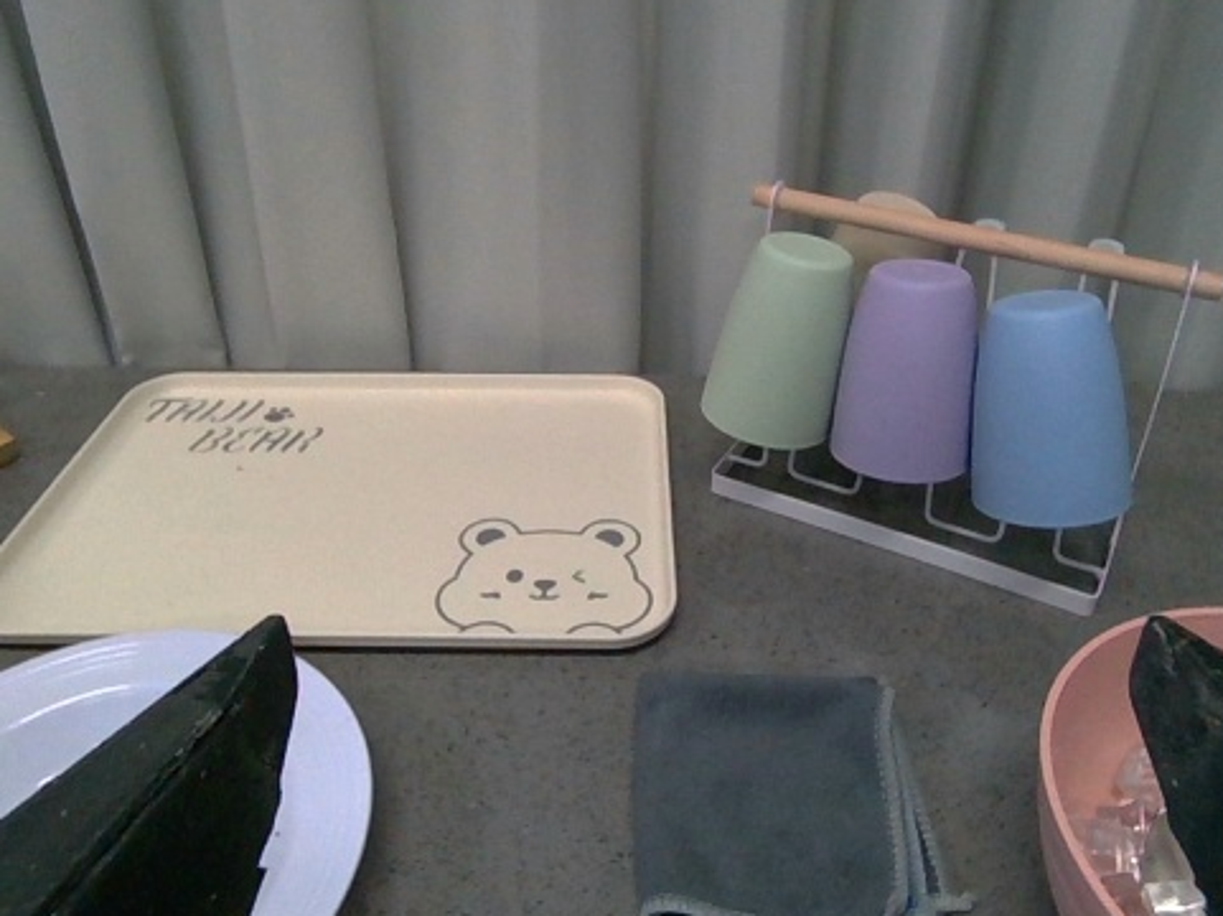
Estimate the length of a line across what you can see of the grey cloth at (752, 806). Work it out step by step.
Actual span ≈ 12.2 cm
Opposite edges: (634, 806), (921, 806)
Span in pixels = 921 - 634 = 287 px
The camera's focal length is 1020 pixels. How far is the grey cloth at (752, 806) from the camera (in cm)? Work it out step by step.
Distance from the camera = focal length · actual span / span in pixels = 1020 · 12.2 / 287 = 43.4 cm
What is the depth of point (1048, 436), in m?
0.507
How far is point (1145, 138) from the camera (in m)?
0.730
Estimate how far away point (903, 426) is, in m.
0.545
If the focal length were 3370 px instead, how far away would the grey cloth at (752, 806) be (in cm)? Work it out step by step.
Distance from the camera = focal length · actual span / span in pixels = 3370 · 12.2 / 287 = 143.3 cm
